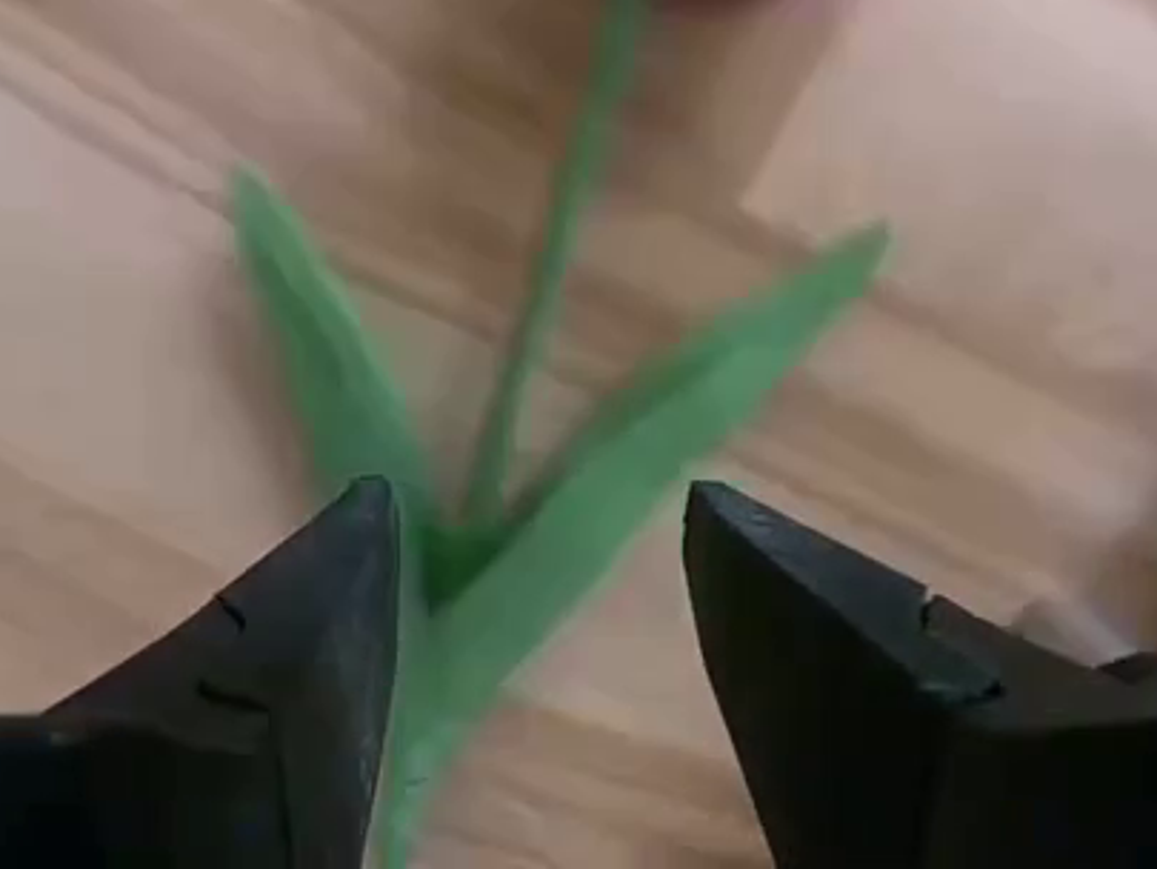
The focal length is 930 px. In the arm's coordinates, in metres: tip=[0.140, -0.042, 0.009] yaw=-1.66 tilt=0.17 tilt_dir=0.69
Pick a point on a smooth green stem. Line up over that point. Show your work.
Smooth green stem: pixel (481, 538)
Spot straight below the gripper: (567, 442)
Offset right in the image ≈ -0.013 m
Offset up in the image ≈ -0.015 m
Image right, in the arm's axes = (cos(yaw), sin(yaw)) = (cos(-1.66), sin(-1.66)) = (-0.089, -0.996)
Image up, in the arm's axes = (-sin(yaw), cos(yaw)) = (0.996, -0.089)
Move = offset right × image right + offset up × image up = -0.013 × (-0.089, -0.996) + (-0.015) × (0.996, -0.089) = (-0.014, 0.014) m
Target = tip + move = (0.140, -0.042) + (-0.014, 0.014) = (0.126, -0.028) m
Length of the move = √((-0.014)² + 0.014²) = 0.01980 m
Lined up before moving (within 0.02 m)? 0.01980 < 0.02, so yes
